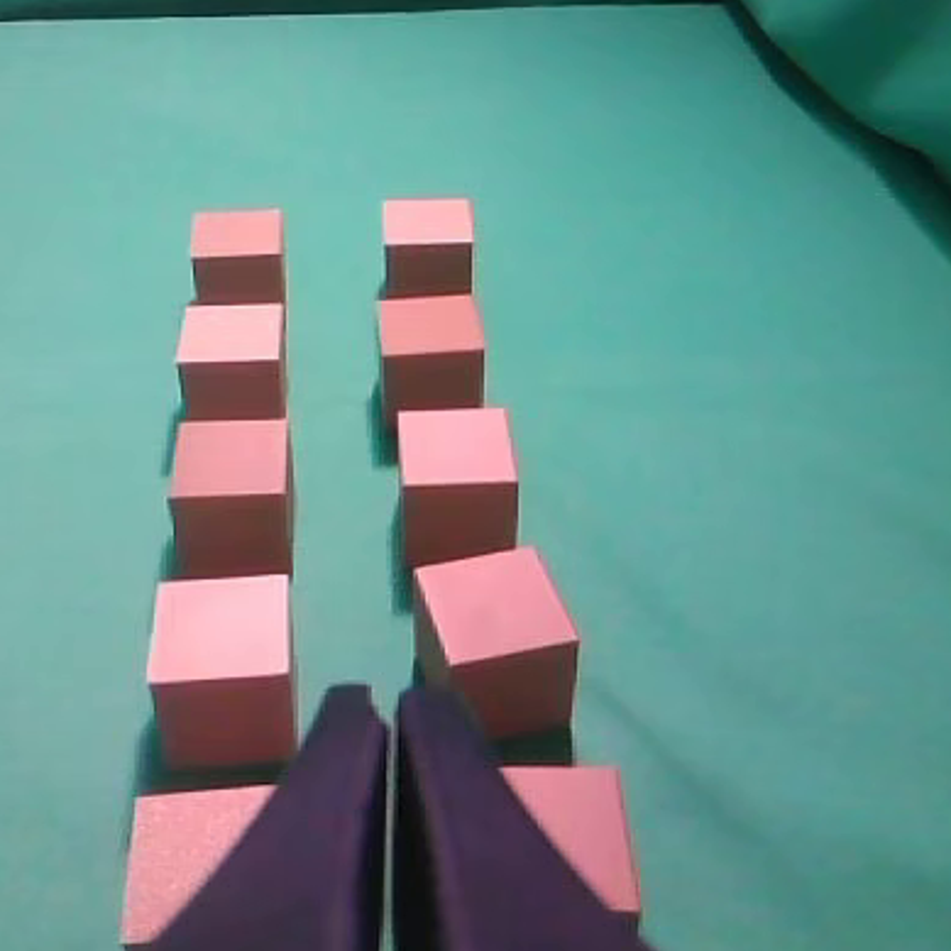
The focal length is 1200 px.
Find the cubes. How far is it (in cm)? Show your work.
Position in the image: (231, 497)
Edges: (172, 501), (289, 493)
Apparent size = √((289 − 172)² + (501 − 493)²) = 117 px
Real size ≈ 2.9 cm
Depth = focal length × real size / apparent size = 1200 × 2.9 / 117 = 29.7 cm
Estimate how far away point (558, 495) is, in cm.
33.8
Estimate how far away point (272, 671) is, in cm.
25.2
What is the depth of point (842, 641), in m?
0.292
